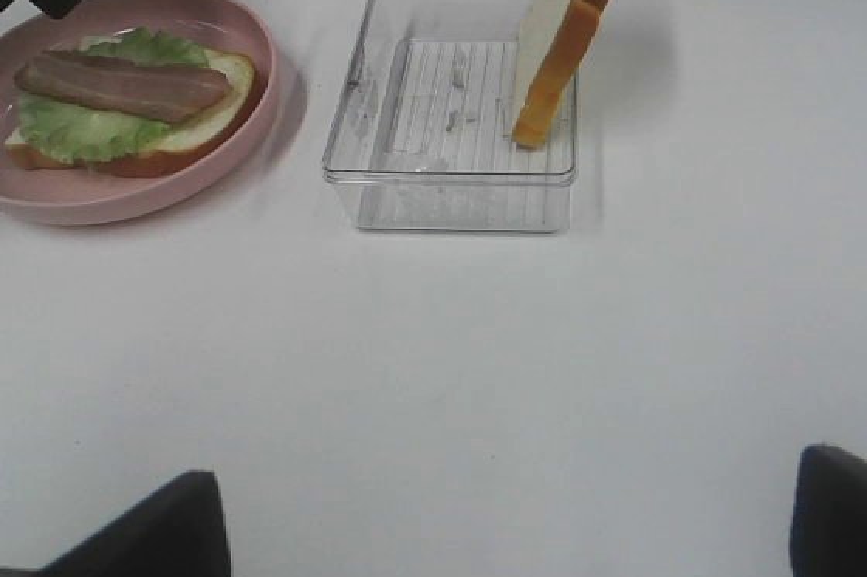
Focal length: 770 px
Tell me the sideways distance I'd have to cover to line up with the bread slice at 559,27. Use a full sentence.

The sideways correction needed to align the end effector with the bread slice at 559,27 is 3.9 centimetres to the right.

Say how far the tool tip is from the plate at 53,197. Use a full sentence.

The Euclidean distance from the gripper fingertips to the plate is 42.6 centimetres.

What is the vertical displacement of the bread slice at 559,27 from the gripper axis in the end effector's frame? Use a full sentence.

From the hand camera's perspective, the bread slice at 559,27 is offset from the gripper centerline by 6.7 centimetres up.

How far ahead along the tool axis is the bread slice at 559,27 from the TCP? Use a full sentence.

The approach depth from the fingertips to the bread slice at 559,27 is about 31.3 centimetres.

